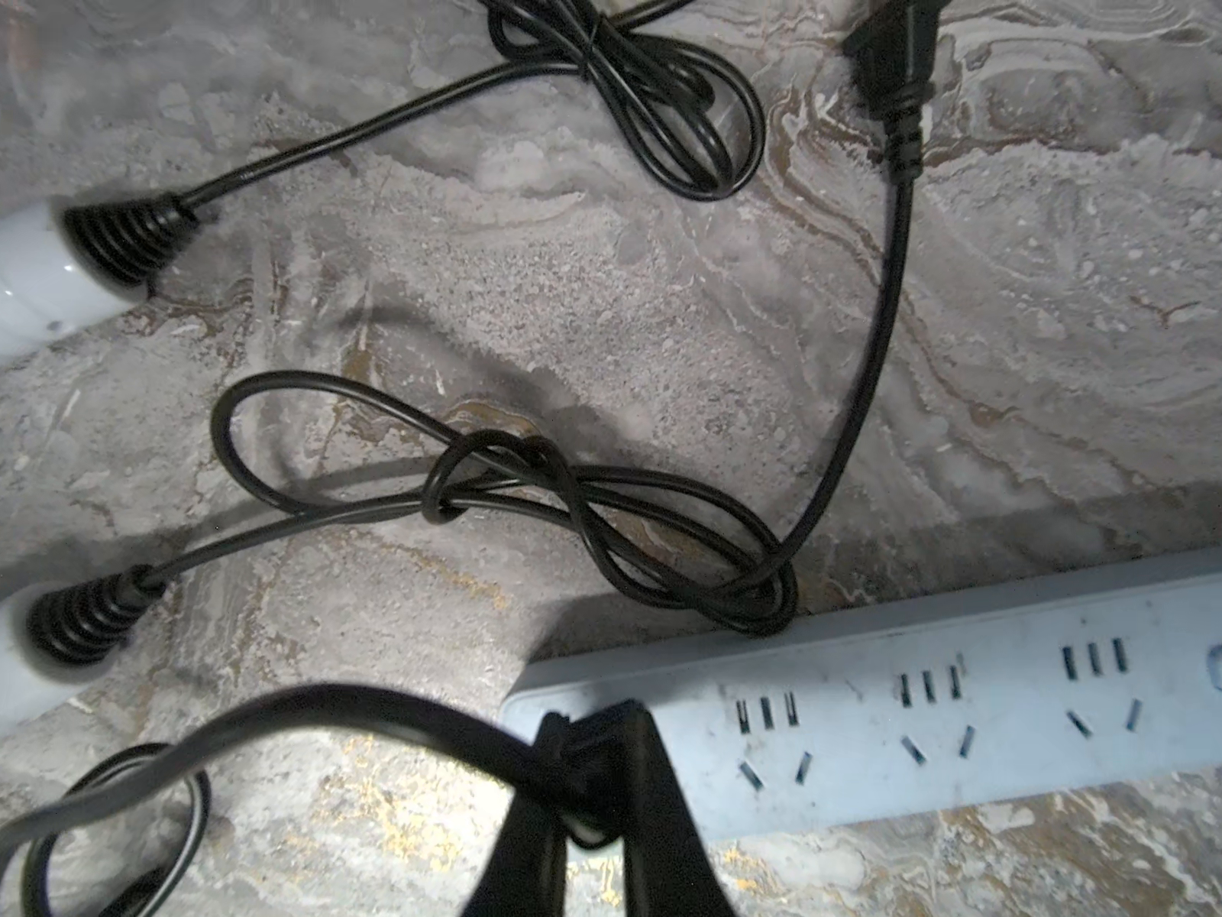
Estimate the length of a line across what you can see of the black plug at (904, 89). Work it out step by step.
True size ≈ 2.4 cm
Opposite edges: (855, 82), (933, 94)
Size in pixels = √((933 - 855)² + (94 - 82)²) = 79 px
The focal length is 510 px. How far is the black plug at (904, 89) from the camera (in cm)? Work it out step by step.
Distance = focal length × true size / size in pixels = 510 × 2.4 / 79 = 15.5 cm
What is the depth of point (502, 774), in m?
0.069
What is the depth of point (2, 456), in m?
0.178
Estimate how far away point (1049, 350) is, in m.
0.166
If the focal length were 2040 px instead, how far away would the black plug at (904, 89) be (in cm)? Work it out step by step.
Distance = focal length × true size / size in pixels = 2040 × 2.4 / 79 = 62.0 cm
